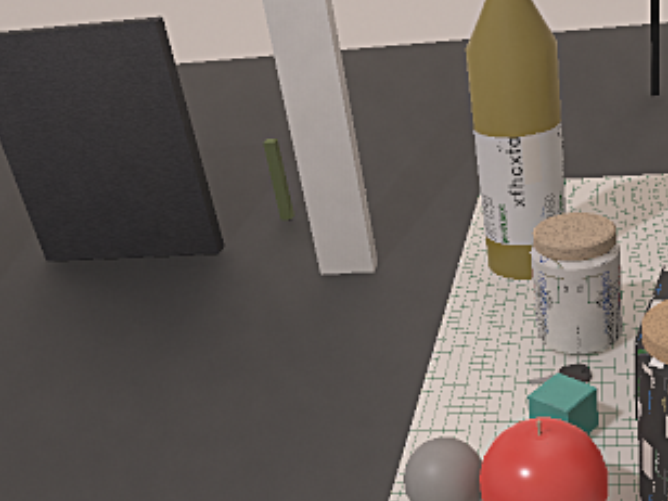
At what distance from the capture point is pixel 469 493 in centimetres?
54.3

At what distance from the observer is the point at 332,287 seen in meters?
2.308

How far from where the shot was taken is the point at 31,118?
8.537ft

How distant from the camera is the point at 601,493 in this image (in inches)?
19.69

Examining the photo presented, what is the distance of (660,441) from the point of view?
487 millimetres

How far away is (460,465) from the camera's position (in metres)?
0.545

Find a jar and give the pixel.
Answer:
[577,283]
